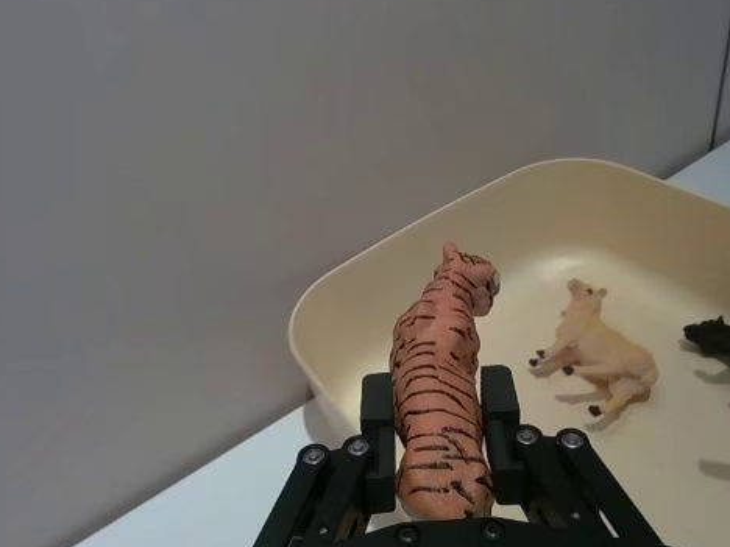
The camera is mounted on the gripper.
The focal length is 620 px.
What's the distance from my viewpoint to pixel column 109, row 153? Answer in a sentence.
=> It's about 26.2 cm away.
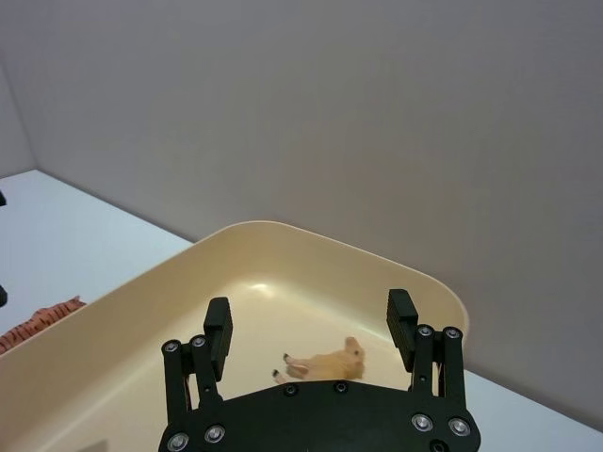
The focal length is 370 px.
What's the distance from my viewpoint to pixel column 79, row 78? Answer in a sentence.
=> It's about 49.2 cm away.
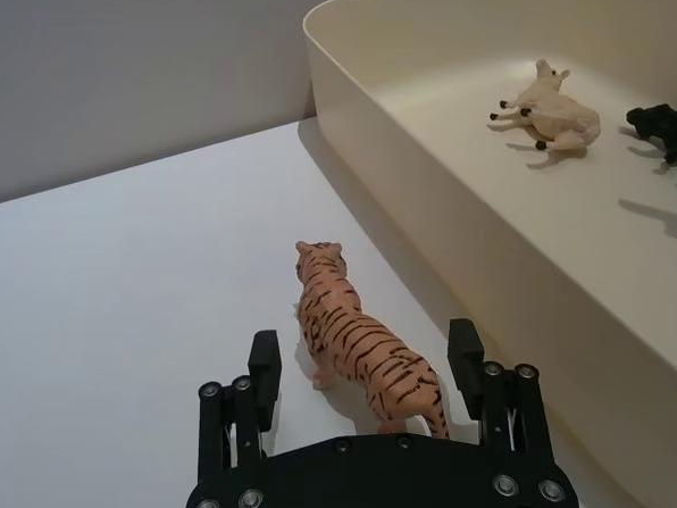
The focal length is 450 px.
What's the distance from my viewpoint to pixel column 492, row 234? Answer in a sentence.
=> It's about 16.2 cm away.
